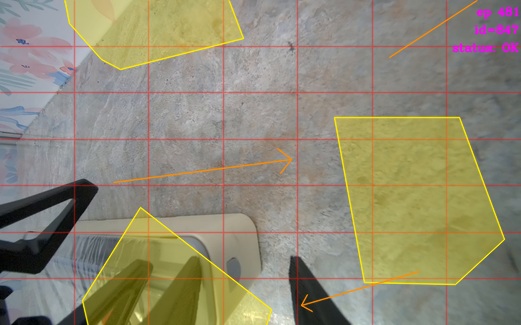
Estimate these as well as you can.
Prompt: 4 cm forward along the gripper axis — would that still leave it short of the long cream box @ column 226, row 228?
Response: no

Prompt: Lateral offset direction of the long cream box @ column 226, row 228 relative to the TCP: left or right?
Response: Hmm, left.

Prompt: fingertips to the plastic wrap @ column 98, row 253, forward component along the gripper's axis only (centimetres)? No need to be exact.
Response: Looks like 4 cm.

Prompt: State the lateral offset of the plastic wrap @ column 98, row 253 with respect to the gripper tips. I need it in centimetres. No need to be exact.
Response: For the plastic wrap @ column 98, row 253: 12 cm to the left.

